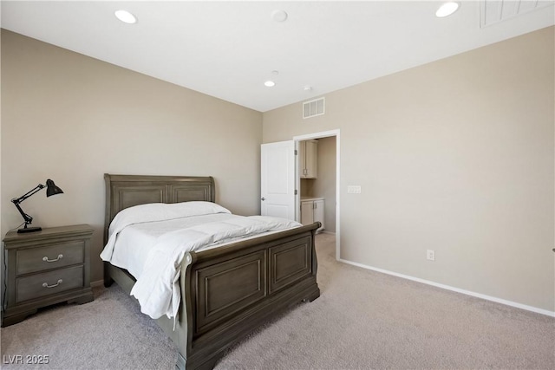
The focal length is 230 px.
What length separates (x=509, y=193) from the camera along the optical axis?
2.39 metres

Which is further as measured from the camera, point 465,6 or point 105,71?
point 105,71

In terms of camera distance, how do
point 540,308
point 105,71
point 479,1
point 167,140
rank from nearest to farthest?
point 479,1, point 540,308, point 105,71, point 167,140

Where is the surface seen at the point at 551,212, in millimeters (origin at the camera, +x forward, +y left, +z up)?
(2203, -2572, -261)

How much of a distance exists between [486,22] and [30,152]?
461 cm

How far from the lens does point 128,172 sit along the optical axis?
3057 millimetres

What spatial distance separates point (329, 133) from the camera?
381cm

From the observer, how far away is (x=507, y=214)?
2.41m

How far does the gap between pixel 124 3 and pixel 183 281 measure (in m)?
2.25

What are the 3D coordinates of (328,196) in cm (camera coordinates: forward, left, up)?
(582, -126, -28)

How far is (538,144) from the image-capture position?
2.25m

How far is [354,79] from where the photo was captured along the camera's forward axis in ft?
11.0

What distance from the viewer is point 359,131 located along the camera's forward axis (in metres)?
3.49

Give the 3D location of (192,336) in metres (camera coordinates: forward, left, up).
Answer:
(1.50, 0.55, -0.97)

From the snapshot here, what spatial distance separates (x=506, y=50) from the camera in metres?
2.40

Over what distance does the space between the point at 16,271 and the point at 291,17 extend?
10.8 ft

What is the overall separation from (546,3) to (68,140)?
472 cm

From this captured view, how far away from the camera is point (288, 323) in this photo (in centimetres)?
207

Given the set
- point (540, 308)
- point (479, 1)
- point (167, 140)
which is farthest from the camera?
point (167, 140)

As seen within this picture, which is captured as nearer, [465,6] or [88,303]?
[465,6]

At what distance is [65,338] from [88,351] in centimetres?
32

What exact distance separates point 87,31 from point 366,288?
403cm
